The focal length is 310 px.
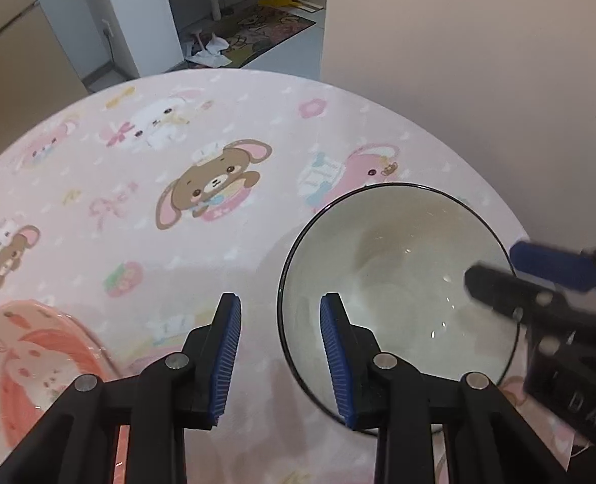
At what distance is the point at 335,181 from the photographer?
0.710 feet

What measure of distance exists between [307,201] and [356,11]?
0.281 metres

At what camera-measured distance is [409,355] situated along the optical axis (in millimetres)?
158

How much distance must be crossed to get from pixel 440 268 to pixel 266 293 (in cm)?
10.1

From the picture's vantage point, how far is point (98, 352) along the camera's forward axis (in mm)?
102

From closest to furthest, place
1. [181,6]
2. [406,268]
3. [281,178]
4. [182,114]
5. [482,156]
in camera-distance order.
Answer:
[406,268]
[281,178]
[182,114]
[482,156]
[181,6]

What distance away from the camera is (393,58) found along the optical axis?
1.071 feet

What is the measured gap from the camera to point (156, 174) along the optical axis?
21.6 cm

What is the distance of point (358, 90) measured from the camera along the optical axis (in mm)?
410

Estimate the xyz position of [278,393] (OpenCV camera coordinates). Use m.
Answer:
(-0.010, 0.086, 0.162)

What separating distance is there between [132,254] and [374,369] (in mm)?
178

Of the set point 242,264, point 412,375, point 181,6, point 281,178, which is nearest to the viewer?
point 412,375

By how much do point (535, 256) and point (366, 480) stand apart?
156mm

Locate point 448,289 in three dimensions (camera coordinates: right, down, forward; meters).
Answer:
(0.082, 0.027, 0.154)

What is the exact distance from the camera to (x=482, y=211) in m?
0.211

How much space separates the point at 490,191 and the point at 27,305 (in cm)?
31.7

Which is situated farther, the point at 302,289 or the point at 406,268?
the point at 406,268

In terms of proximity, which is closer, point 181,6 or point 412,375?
point 412,375

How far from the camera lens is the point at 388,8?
27.1 centimetres

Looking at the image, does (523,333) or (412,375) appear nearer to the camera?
(412,375)

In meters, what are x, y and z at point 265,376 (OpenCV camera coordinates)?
(-0.018, 0.077, 0.166)

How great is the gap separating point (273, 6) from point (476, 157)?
189.1cm

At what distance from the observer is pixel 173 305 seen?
0.179 meters
